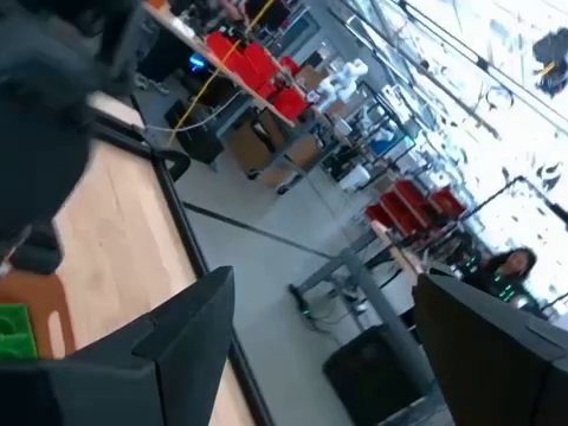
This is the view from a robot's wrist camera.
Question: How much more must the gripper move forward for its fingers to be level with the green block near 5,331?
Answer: 170 mm or so.

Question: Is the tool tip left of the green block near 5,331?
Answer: No.

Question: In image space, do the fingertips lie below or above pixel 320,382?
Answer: The fingertips appear above pixel 320,382 in the image.

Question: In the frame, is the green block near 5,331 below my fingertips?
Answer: Yes.

